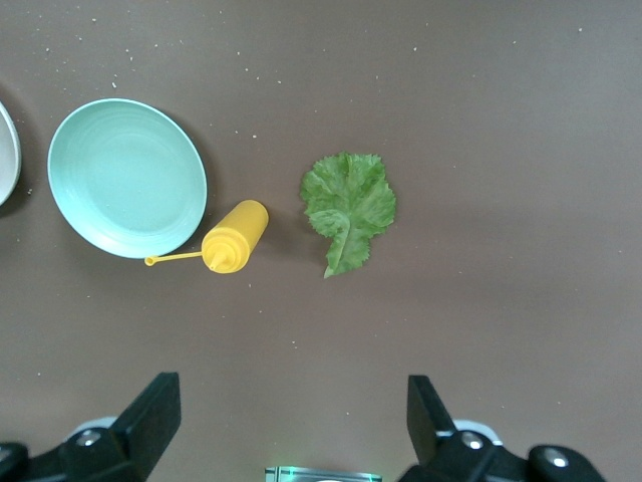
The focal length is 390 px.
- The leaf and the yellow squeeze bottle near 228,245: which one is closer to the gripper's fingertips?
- The yellow squeeze bottle.
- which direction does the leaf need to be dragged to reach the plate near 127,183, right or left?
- Left.
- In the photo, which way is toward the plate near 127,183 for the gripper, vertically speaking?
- Up.
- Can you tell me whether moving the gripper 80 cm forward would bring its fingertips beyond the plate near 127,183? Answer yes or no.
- Yes.
